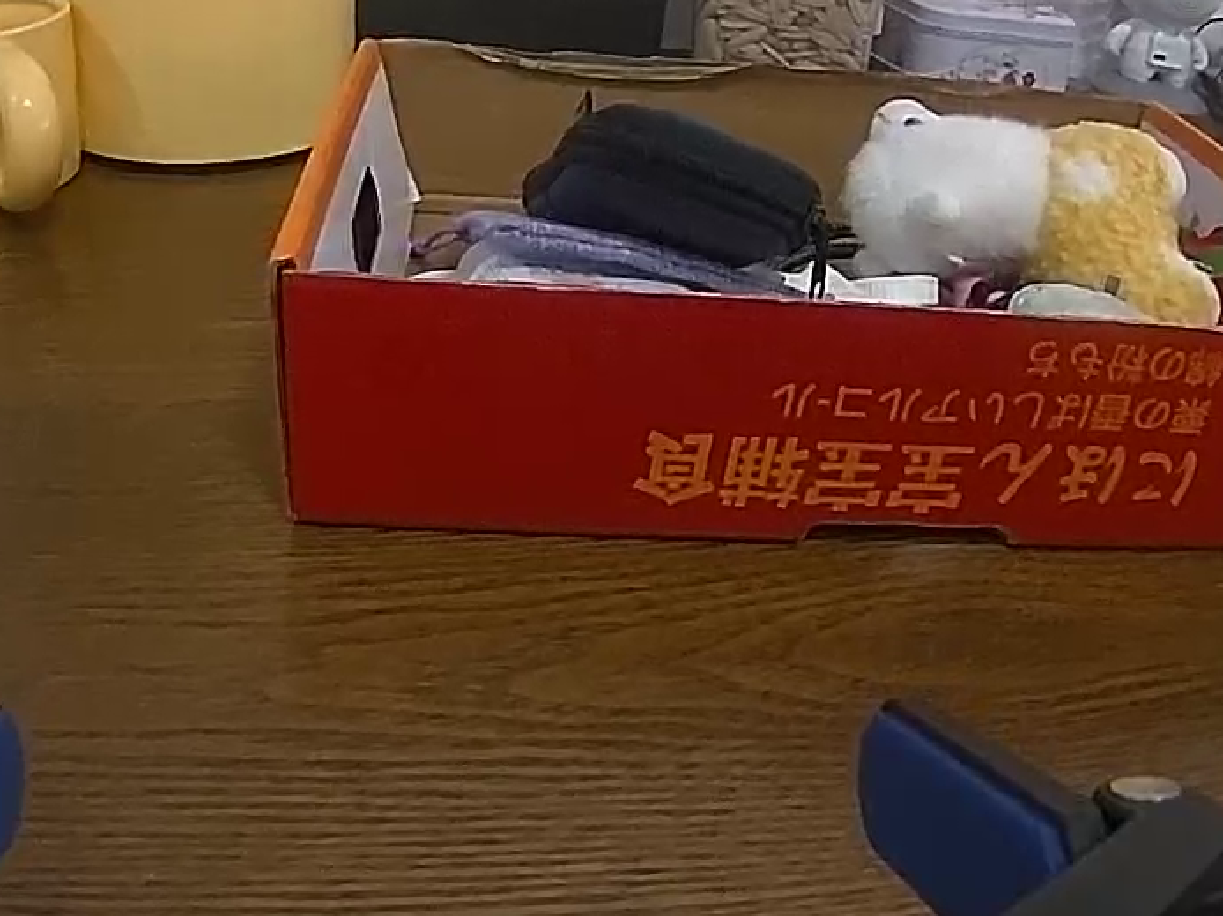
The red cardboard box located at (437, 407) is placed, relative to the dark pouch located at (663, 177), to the left in this shot.
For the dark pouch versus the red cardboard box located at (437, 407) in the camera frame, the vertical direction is up.
